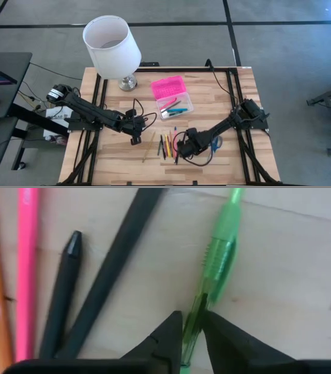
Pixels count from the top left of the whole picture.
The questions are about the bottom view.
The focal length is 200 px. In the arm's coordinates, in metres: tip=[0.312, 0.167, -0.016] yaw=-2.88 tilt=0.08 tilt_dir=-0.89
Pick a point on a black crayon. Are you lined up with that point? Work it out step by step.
Black crayon: at (63, 296)
Spot straight below the gripper: (195, 318)
Error right in the picture ~ -0.070 m
Error up in the picture ~ 0.014 m
Picture right, in the arm's axes = (cos(yaw), sin(yaw)) = (cos(-2.88), sin(-2.88)) = (-0.966, -0.259)
Picture up, in the arm's axes = (-sin(yaw), cos(yaw)) = (0.259, -0.966)
Move = error right * picture right + error up * picture up = -0.070 * (-0.966, -0.259) + 0.014 * (0.259, -0.966) = (0.071, 0.005) m
Goal = tip + move = (0.312, 0.167) + (0.071, 0.005) = (0.383, 0.172) m
Length of the move = sqrt(0.071**2 + 0.005**2) = 0.071 m
Lined up (within 0.02 m)? 0.071 >= 0.02, so no
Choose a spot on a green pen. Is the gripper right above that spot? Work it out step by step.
Green pen: at (221, 253)
Spot straight below the gripper: (195, 318)
Error right in the picture ~ 0.011 m
Error up in the picture ~ 0.036 m
Picture right, in the arm's axes = (cos(yaw), sin(yaw)) = (cos(-2.88), sin(-2.88)) = (-0.966, -0.259)
Picture up, in the arm's axes = (-sin(yaw), cos(yaw)) = (0.259, -0.966)
Move = error right * picture right + error up * picture up = 0.011 * (-0.966, -0.259) + 0.036 * (0.259, -0.966) = (-0.001, -0.038) m
Goal = tip + move = (0.312, 0.167) + (-0.001, -0.038) = (0.311, 0.129) m
Length of the move = sqrt((-0.001)**2 + (-0.038)**2) = 0.038 m
Lined up (within 0.02 m)? 0.038 >= 0.02, so no
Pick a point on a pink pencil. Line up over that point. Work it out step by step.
Pink pencil: at (25, 265)
Spot straight below the gripper: (195, 318)
Error right in the picture ~ -0.089 m
Error up in the picture ~ 0.029 m
Picture right, in the arm's axes = (cos(yaw), sin(yaw)) = (cos(-2.88), sin(-2.88)) = (-0.966, -0.259)
Picture up, in the arm's axes = (-sin(yaw), cos(yaw)) = (0.259, -0.966)
Move = error right * picture right + error up * picture up = -0.089 * (-0.966, -0.259) + 0.029 * (0.259, -0.966) = (0.093, -0.005) m
Goal = tip + move = (0.312, 0.167) + (0.093, -0.005) = (0.405, 0.162) m
Length of the move = sqrt(0.093**2 + (-0.005)**2) = 0.093 m
Already lined up (within 0.02 m)? 0.093 >= 0.02, so no
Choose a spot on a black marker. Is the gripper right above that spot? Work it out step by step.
Black marker: at (118, 265)
Spot straight below the gripper: (195, 318)
Error right in the picture ~ -0.040 m
Error up in the picture ~ 0.029 m
Picture right, in the arm's axes = (cos(yaw), sin(yaw)) = (cos(-2.88), sin(-2.88)) = (-0.966, -0.259)
Picture up, in the arm's axes = (-sin(yaw), cos(yaw)) = (0.259, -0.966)
Move = error right * picture right + error up * picture up = -0.040 * (-0.966, -0.259) + 0.029 * (0.259, -0.966) = (0.046, -0.018) m
Goal = tip + move = (0.312, 0.167) + (0.046, -0.018) = (0.358, 0.149) m
Length of the move = sqrt(0.046**2 + (-0.018)**2) = 0.049 m
Lined up (within 0.02 m)? 0.049 >= 0.02, so no
